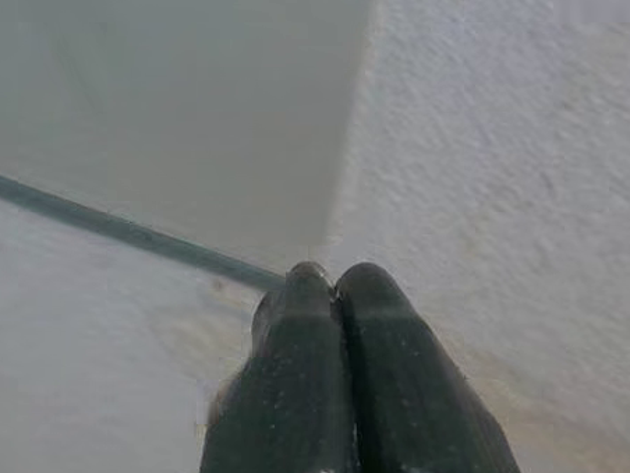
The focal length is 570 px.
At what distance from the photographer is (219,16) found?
0.148 metres

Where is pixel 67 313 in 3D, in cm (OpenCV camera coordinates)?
(-9.6, 3.0, 21.4)

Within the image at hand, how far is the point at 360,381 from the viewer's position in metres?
0.067

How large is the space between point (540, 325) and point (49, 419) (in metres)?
0.211

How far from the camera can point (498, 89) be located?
13.3 centimetres

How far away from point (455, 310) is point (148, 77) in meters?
0.108

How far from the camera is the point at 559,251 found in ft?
0.460

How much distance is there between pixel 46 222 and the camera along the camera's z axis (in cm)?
20.0

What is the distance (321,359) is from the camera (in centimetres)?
6.8

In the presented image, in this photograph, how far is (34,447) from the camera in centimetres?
25.9

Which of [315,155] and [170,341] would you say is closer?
[315,155]

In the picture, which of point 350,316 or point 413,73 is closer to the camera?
point 350,316

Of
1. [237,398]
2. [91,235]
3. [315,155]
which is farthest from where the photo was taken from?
[91,235]

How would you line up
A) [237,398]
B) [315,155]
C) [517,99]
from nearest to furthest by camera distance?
[237,398]
[517,99]
[315,155]

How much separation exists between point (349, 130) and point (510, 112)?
0.039 m

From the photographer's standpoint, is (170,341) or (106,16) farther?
(170,341)

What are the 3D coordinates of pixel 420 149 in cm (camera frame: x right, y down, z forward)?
(2.6, -2.1, 14.4)

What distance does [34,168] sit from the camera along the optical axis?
19.2 centimetres

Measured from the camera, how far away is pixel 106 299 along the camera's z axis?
203mm

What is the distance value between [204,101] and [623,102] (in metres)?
0.103

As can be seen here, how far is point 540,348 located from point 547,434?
28 mm

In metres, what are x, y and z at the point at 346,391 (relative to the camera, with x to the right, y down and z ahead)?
(0.004, 0.018, 0.066)

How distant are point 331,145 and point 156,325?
0.095m
